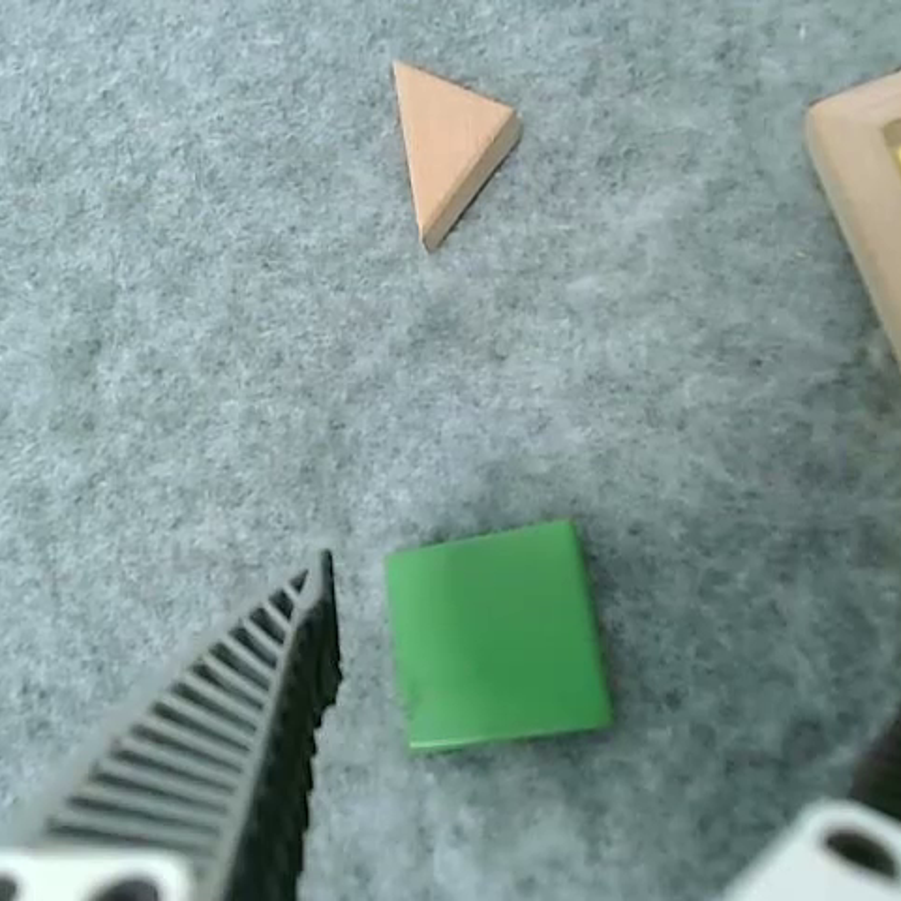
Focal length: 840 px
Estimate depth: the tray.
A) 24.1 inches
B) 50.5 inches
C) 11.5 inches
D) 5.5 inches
D) 5.5 inches
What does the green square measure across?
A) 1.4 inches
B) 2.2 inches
A) 1.4 inches
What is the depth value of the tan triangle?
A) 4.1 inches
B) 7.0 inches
B) 7.0 inches
